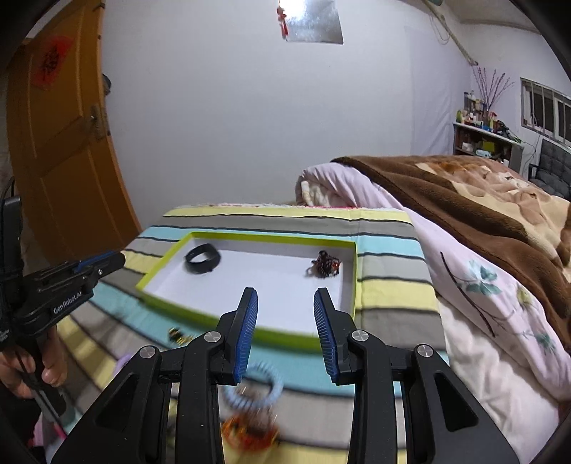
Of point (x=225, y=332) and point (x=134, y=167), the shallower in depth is point (x=225, y=332).
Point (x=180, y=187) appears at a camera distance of 48.8 in.
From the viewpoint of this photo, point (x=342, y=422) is 5.3 in away.
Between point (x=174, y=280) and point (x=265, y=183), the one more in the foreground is point (x=174, y=280).
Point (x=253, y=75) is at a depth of 39.4 in.
